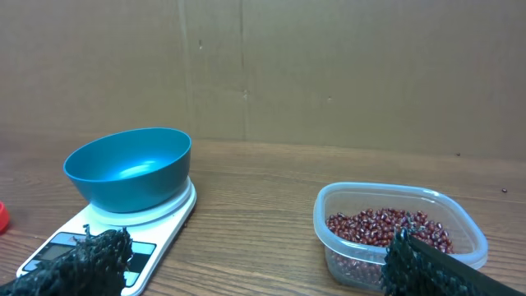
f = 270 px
State whether the blue bowl at <128, 168> appears left or right of the gripper. -> Left
Measure how far the white scale at <165, 232> is from the gripper's fingertips. -> Around 28.5 cm
how far do I still have to push forward to be even with the blue bowl at <128, 168> -> Around 31.5 cm
